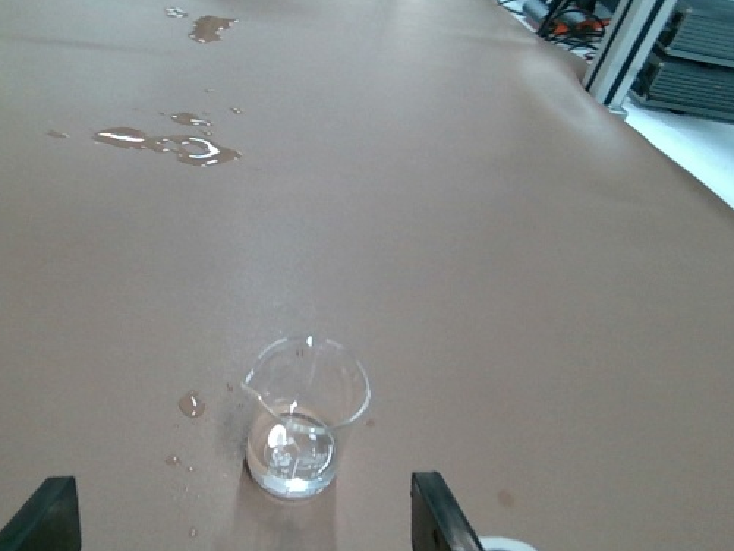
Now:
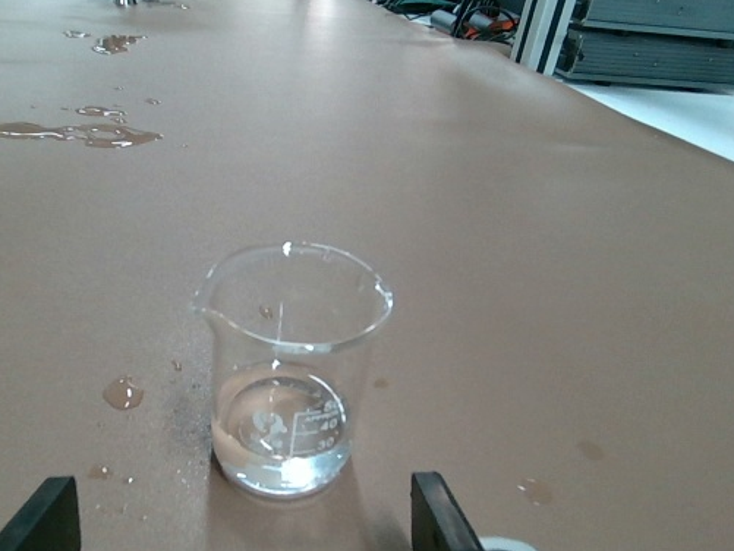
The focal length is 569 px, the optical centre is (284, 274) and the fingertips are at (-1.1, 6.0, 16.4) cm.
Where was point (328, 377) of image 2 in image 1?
[326, 427]
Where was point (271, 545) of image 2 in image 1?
[273, 527]
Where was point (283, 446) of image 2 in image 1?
[288, 470]
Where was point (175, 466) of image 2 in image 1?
[220, 464]
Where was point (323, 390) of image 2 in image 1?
[319, 438]
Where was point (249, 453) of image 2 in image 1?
[267, 468]
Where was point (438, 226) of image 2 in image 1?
[458, 280]
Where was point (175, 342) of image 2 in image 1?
[230, 367]
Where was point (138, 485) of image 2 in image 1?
[196, 473]
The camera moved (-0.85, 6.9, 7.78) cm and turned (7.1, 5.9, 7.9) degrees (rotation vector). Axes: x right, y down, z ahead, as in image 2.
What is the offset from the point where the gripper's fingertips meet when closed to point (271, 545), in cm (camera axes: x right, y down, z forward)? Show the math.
Match in image 1: (273, 527)
Lens distortion: small
With the camera's turn undone = (273, 527) rotated by (-7.1, -5.9, -7.9) degrees = (254, 621)
Shift in y = 621 − 545 = 76 px
Pixels from centre = 621 − 274 = 347 px
Depth = (focal length × move down − pixels from centre × move ahead) ÷ shift = (569 × 6.9 − 347 × 7.78) ÷ 76 = (3926.1 − 2699.66) ÷ 76 = 1226.44 ÷ 76 = 16.1 cm
Right of the camera = (x − centre x) × depth ÷ focal length = (271 − 284) × 16.1 ÷ 569 = -0.4 cm
Down from the camera = (y − centre y) × depth ÷ focal length = (545 − 274) × 16.1 ÷ 569 = 7.7 cm
Offset = (right, down, depth) − fingertips = (-0.4, 7.7, 16.1) − (-1.1, 6.0, 16.4) = (0.7, 1.7, -0.3) cm
Between the fingers? maybe
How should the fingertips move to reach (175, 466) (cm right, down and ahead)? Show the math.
Match in image 1: (220, 464)
Lens distortion: small
With the camera's turn undone = (220, 464) rotated by (-7.1, -5.9, -7.9) degrees = (189, 562)
Shift in y = 562 − 466 = 96 px
Pixels from centre = 562 − 274 = 288 px
Depth = (focal length × move down − pixels from centre × move ahead) ÷ shift = (569 × 6.9 − 288 × 7.78) ÷ 96 = (3926.1 − 2240.64) ÷ 96 = 1685.46 ÷ 96 = 17.6 cm
Right of the camera = (x − centre x) × depth ÷ focal length = (175 − 284) × 17.6 ÷ 569 = -3.4 cm
Down from the camera = (y − centre y) × depth ÷ focal length = (466 − 274) × 17.6 ÷ 569 = 5.9 cm
Offset = (right, down, depth) − fingertips = (-3.4, 5.9, 17.6) − (-1.1, 6.0, 16.4) = (-2.3, -0.1, 1.2) cm
Between the fingers? maybe
